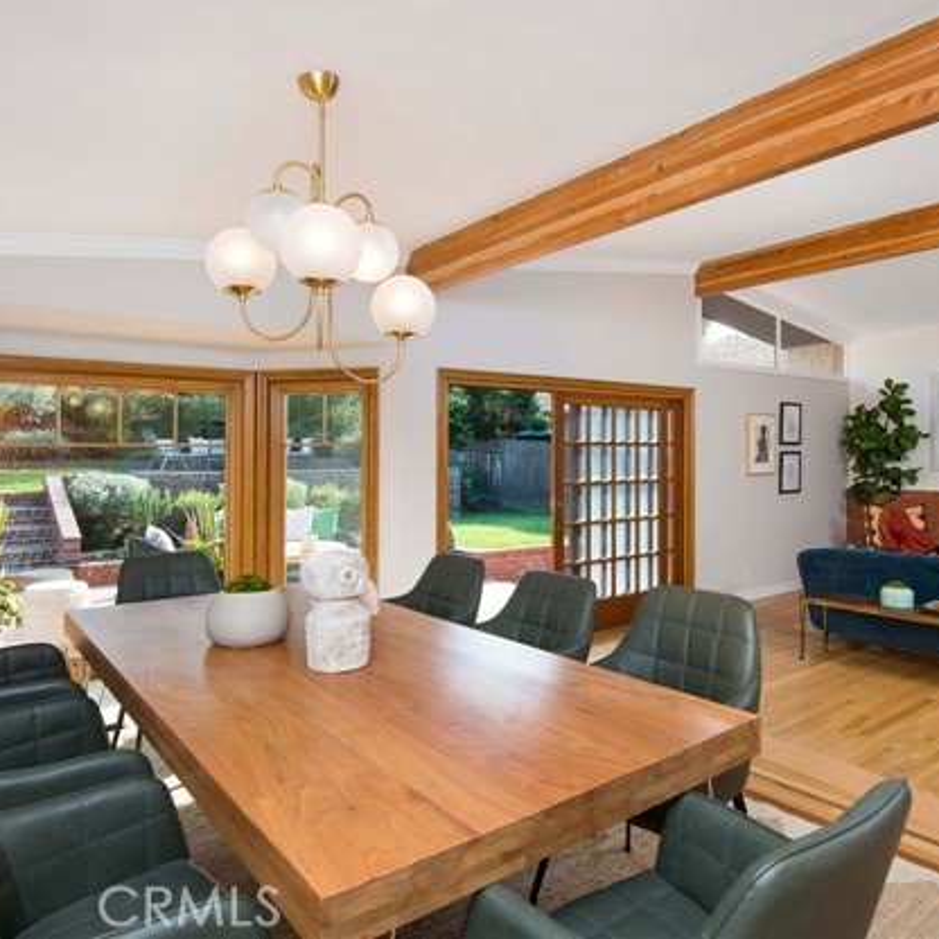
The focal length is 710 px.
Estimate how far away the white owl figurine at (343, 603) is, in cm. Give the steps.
Edge pixels: (335, 547), (342, 673)
Actual size ~ 34.6 cm
Size in the image = sqrt((342 - 335)**2 + (673 - 547)**2) = 126 px
Distance = focal length * actual size / size in the image = 710 * 34.6 / 126 = 195.0 cm
